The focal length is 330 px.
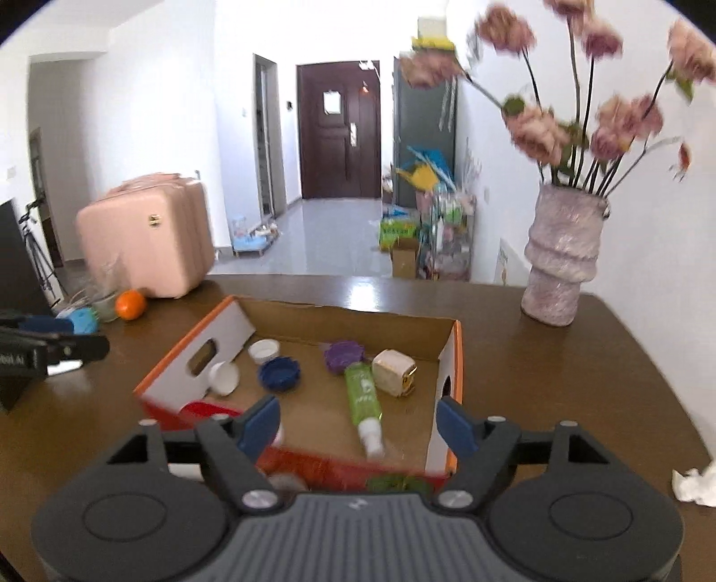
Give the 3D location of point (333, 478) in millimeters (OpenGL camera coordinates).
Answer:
(-23, -135, -267)

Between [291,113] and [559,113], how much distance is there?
4201 millimetres

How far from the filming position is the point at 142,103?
203.2 cm

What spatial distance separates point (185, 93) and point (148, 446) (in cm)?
309.7

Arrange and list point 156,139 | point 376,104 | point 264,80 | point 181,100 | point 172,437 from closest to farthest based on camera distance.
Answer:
point 172,437
point 181,100
point 156,139
point 264,80
point 376,104

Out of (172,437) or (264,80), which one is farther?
(264,80)

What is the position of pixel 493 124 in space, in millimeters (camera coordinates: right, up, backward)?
(721, 1070, -1459)

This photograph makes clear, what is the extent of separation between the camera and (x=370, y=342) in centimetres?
46.0

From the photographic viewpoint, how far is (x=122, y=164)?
7.721 feet

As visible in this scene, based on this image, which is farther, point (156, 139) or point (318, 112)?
point (318, 112)

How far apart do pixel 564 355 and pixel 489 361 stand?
0.138m

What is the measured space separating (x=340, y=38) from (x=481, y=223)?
3.718 meters

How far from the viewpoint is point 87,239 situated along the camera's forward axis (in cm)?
53.0

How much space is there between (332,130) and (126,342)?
4.550m

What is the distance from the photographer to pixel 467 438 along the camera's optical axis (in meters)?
0.099

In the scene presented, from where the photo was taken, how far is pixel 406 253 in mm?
2147

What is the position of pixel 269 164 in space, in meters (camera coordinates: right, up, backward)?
(-1.112, 1.943, -3.638)

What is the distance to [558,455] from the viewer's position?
0.219 feet

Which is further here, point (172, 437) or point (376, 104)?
point (376, 104)

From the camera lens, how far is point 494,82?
1.313 m

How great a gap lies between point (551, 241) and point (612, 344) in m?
0.225

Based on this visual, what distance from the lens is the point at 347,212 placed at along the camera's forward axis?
4115mm

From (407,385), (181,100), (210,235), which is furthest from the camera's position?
(181,100)
